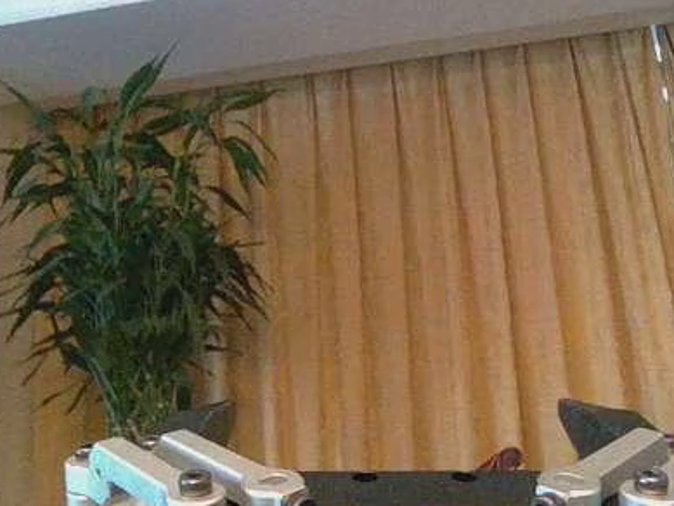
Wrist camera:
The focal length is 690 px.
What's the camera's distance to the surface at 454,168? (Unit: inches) ~101.5 in
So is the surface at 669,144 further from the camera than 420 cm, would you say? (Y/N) N
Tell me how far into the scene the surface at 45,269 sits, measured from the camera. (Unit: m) ~1.900 m
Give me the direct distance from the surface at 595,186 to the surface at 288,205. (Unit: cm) ~115.6 cm
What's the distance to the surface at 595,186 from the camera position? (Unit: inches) ~97.0 in
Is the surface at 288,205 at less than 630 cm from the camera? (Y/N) Y
